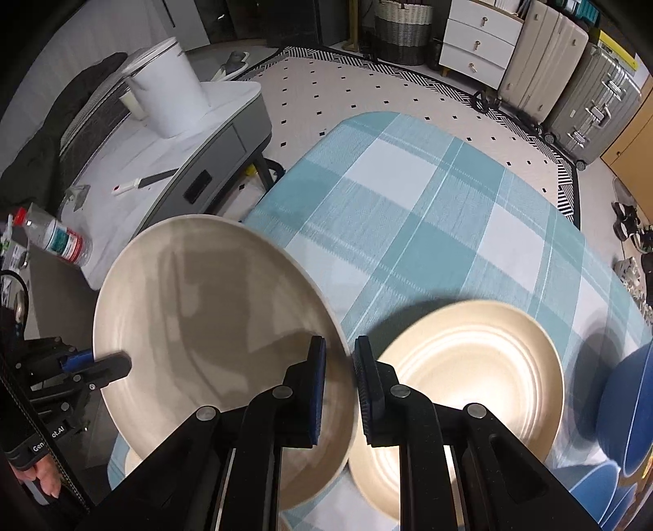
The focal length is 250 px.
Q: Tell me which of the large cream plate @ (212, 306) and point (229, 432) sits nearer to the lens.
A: point (229, 432)
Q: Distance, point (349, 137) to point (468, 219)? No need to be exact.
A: approximately 16 centimetres
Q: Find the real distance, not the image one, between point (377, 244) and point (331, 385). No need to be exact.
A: approximately 13 centimetres
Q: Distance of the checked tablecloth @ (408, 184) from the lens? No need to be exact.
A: approximately 23 centimetres
